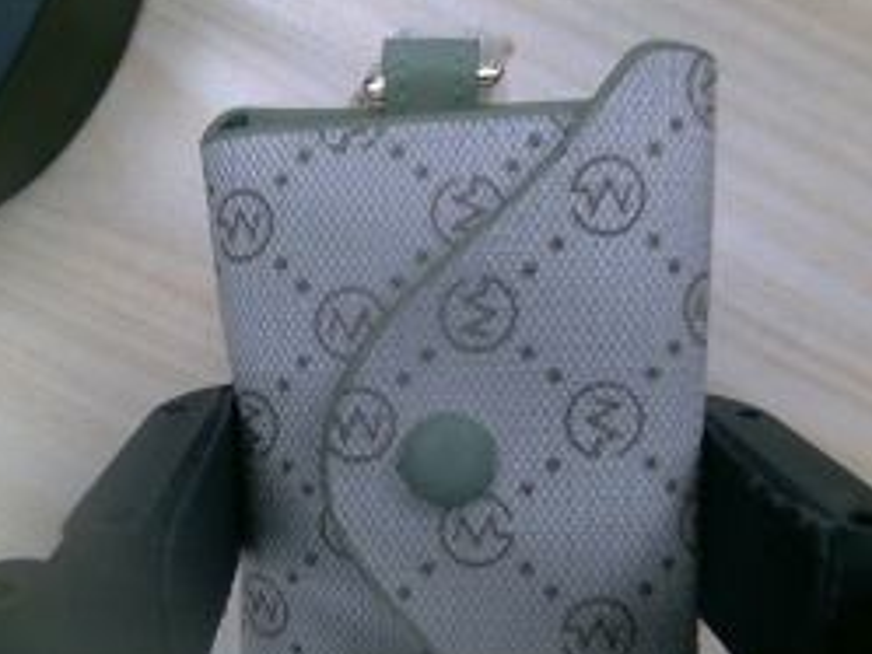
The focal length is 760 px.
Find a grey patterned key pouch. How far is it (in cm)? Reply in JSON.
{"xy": [464, 243], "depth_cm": 8.1}
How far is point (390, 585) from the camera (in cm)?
8.6
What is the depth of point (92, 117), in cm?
15.1
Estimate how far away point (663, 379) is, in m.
0.081
